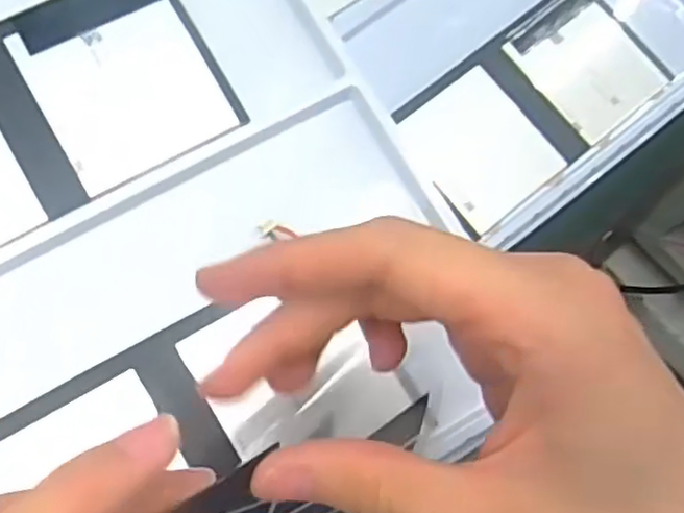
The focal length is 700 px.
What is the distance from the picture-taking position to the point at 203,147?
31.2 cm

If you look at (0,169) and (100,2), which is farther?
(100,2)

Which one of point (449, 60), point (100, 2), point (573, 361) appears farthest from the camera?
point (449, 60)

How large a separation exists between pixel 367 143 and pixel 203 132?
0.240 feet

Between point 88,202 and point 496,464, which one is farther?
point 88,202

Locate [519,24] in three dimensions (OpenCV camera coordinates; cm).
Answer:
(10.7, -14.2, 48.8)

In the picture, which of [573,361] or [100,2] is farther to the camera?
[100,2]

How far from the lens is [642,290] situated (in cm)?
70.4

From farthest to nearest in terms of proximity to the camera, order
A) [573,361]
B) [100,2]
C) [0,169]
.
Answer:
[100,2], [0,169], [573,361]

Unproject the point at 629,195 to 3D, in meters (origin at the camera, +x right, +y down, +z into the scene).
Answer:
(0.185, -0.035, 0.503)

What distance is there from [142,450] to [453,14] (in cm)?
40.9

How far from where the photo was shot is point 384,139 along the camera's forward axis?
0.33 meters

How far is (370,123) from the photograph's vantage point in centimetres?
33.1

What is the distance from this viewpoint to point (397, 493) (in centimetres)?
16.9

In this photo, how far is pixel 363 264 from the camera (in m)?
0.17

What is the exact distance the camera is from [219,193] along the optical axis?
1.017 ft

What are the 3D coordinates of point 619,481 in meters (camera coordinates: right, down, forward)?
(0.062, 0.052, 0.164)

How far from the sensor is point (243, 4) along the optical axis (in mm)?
340

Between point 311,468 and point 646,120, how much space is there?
0.39 metres

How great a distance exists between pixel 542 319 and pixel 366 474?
0.180ft

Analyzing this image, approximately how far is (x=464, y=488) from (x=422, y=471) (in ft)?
0.03

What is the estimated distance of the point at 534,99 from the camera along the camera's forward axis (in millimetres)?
479
